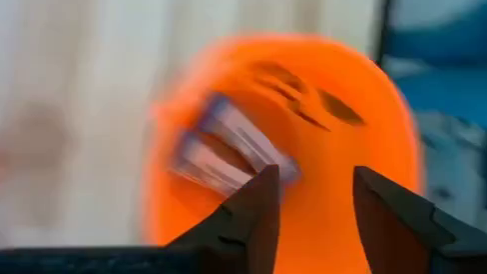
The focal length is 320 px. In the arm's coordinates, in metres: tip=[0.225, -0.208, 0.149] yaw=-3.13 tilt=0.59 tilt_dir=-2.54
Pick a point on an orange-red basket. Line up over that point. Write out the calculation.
Orange-red basket: at (295, 130)
Spot straight below the gripper: (211, 145)
Error right in the picture: about 0.068 m
Error up in the picture: about 0.008 m
Picture right, in the arm's axes = (cos(yaw), sin(yaw)) = (cos(-3.13), sin(-3.13)) = (-1.000, -0.012)
Picture up, in the arm's axes = (-sin(yaw), cos(yaw)) = (0.012, -1.000)
Move = error right * picture right + error up * picture up = 0.068 * (-1.000, -0.012) + 0.008 * (0.012, -1.000) = (-0.068, -0.009) m
Target = tip + move = (0.225, -0.208) + (-0.068, -0.009) = (0.157, -0.217) m
Distance to move = sqrt((-0.068)^2 + (-0.009)^2) = 0.069 m
Already lined up (within 0.02 m)? 0.069 >= 0.02, so no
